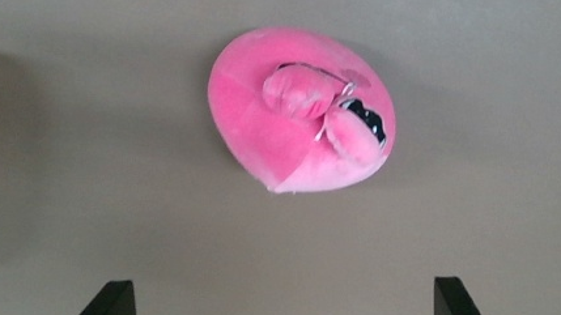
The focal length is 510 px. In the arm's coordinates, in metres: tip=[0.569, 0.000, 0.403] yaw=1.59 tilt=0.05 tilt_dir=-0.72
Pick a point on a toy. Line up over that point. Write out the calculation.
Toy: at (304, 114)
Going straight down, the gripper lands at: (313, 131)
Gap right in the picture ≈ -0.006 m
Gap up in the picture ≈ 0.018 m
Picture right, in the arm's axes = (cos(yaw), sin(yaw)) = (cos(1.59), sin(1.59)) = (-0.019, 1.000)
Picture up, in the arm's axes = (-sin(yaw), cos(yaw)) = (-1.000, -0.019)
Move = gap right × picture right + gap up × picture up = -0.006 × (-0.019, 1.000) + 0.018 × (-1.000, -0.019) = (-0.018, -0.006) m
New position = tip + move = (0.569, 0.000) + (-0.018, -0.006) = (0.551, -0.006) m
Length of the move = √((-0.018)² + (-0.006)²) = 0.019 m
Already lined up (within 0.02 m)? 0.019 < 0.02, so yes
